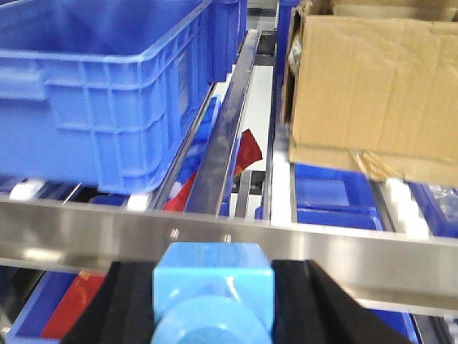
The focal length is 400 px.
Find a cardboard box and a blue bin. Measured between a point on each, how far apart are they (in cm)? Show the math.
Cardboard box: pixel (382, 81), depth ≈ 46.4 cm
Blue bin: pixel (74, 81), depth ≈ 42.3 cm
Gap in the image plane ≈ 33.7 cm
Depth gap = 46.4 − 42.3 = 4.1 cm
Distance = √(gap in the image plane² + depth gap²) = √(33.7² + 4.1²) = 33.9 cm
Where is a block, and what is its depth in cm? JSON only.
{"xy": [211, 300], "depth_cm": 9.5}
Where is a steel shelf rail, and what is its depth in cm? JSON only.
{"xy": [49, 220], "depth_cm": 45.6}
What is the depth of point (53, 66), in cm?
41.9
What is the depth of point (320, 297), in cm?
9.8
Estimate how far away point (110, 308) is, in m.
0.10
